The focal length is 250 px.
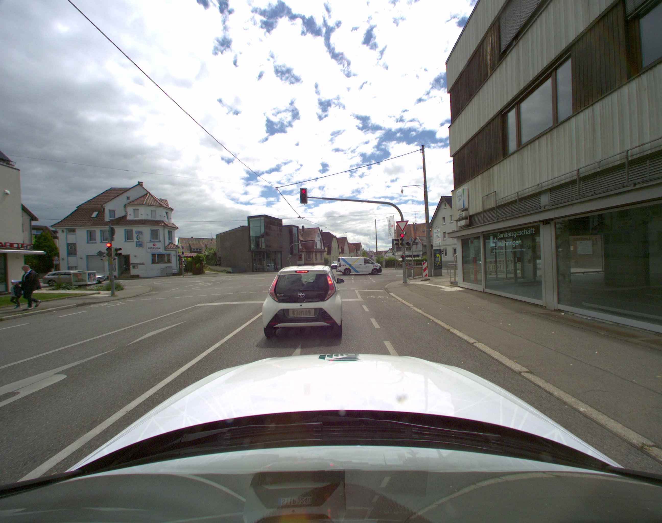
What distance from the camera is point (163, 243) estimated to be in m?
36.1

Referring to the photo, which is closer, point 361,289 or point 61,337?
point 61,337

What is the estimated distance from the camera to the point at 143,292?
17055 mm

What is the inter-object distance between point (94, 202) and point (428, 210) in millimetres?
45687

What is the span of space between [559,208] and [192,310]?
11071mm

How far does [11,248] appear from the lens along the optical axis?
14.3m

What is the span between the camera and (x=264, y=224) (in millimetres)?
42344

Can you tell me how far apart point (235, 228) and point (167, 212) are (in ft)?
38.2

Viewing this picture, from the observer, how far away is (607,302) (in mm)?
6263

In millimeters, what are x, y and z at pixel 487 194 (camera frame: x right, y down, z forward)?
(5378, -2298, 8788)

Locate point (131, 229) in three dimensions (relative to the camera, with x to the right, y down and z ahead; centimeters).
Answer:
(-2838, -412, 3450)

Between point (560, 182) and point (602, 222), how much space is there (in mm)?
5602

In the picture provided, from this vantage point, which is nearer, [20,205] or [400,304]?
[400,304]

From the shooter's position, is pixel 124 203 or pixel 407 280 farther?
pixel 124 203

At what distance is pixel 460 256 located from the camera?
11342mm

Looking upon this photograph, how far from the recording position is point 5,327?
742 cm

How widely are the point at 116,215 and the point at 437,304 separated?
44.3 metres

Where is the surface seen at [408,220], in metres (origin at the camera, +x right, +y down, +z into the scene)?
(4.69, -2.55, 16.03)

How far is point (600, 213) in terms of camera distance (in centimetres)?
512

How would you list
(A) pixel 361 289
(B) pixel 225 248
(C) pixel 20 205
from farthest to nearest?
(B) pixel 225 248, (C) pixel 20 205, (A) pixel 361 289

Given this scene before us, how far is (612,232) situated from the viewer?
8.97m

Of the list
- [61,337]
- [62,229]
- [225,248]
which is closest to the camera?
[61,337]

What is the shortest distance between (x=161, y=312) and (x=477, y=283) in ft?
39.2
